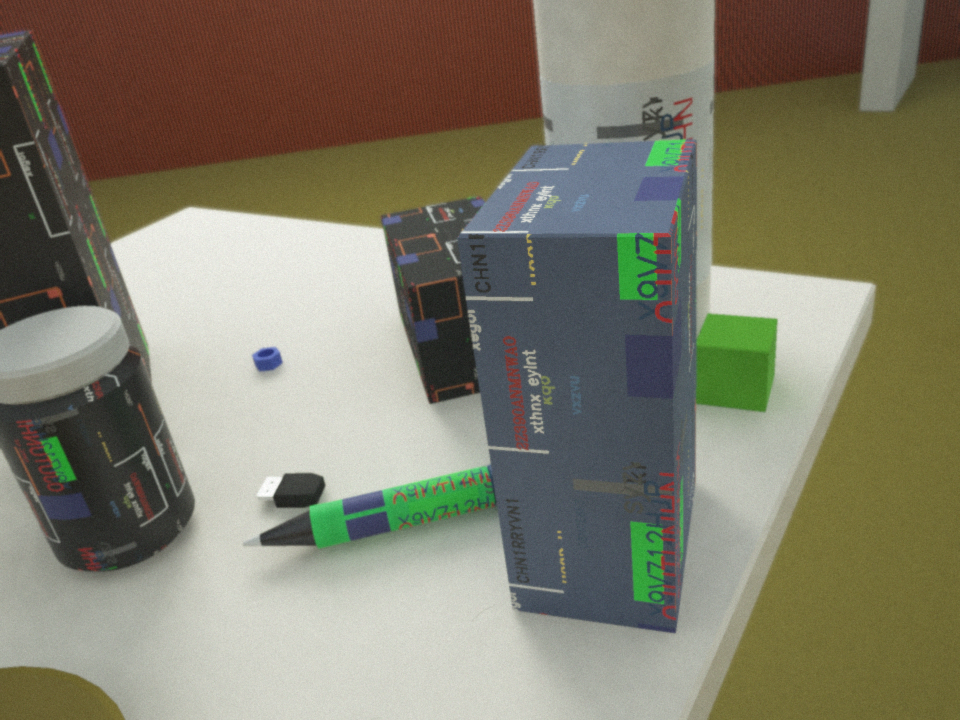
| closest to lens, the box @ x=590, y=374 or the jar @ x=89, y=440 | box |
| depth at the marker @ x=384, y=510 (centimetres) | 36.0 |
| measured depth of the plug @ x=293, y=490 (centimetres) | 39.3 |
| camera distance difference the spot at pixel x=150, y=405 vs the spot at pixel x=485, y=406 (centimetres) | 8.6 |
